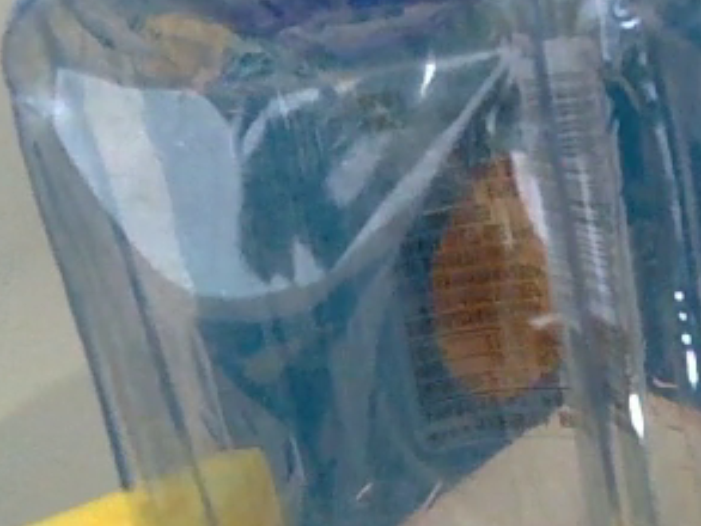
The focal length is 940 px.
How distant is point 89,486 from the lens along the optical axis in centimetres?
46.6

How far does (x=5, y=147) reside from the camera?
421mm

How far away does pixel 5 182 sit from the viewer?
1.389ft

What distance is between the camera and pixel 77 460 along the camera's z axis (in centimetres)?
46.1

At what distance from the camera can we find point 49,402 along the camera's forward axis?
44.9cm

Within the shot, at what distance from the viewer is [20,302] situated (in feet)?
1.426

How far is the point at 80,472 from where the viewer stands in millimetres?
463
